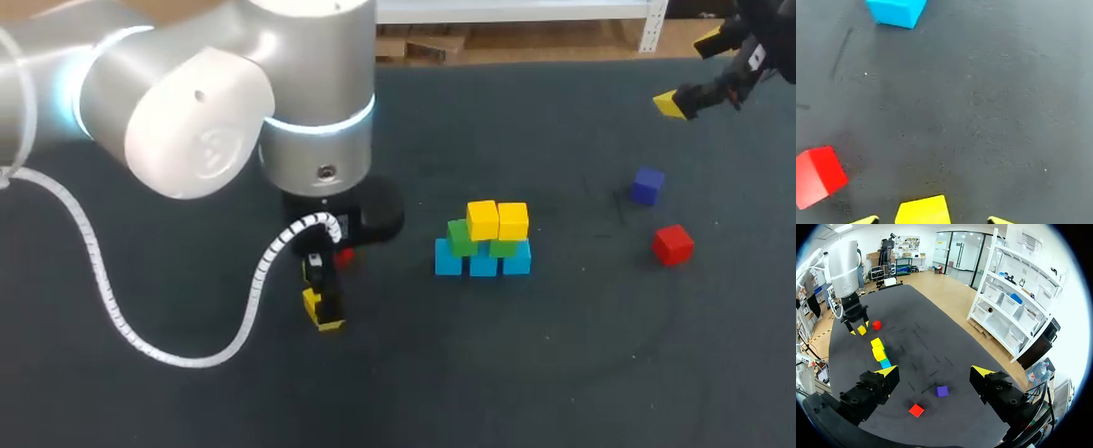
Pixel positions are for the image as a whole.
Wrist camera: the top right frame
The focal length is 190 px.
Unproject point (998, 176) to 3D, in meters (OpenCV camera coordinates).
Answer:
(0.037, 0.043, 0.120)

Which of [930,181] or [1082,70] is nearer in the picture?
[930,181]

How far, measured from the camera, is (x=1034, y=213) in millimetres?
119

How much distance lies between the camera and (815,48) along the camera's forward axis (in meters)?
0.122

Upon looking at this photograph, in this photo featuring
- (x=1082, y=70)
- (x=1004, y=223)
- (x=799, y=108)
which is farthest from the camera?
(x=1082, y=70)

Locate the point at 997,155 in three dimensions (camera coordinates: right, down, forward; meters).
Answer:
(0.036, 0.028, 0.122)

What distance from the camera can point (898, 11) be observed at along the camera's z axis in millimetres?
108

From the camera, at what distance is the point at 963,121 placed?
0.123 metres

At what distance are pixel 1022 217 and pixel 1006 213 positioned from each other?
15mm

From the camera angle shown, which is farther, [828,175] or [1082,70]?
[1082,70]

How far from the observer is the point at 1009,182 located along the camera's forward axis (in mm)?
120

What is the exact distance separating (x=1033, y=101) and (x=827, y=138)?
0.494 ft

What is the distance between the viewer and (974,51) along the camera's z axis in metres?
0.129

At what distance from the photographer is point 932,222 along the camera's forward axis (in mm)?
83

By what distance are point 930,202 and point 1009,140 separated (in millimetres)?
67

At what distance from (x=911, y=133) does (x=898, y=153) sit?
15 mm

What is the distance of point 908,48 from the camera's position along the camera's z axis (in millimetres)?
126
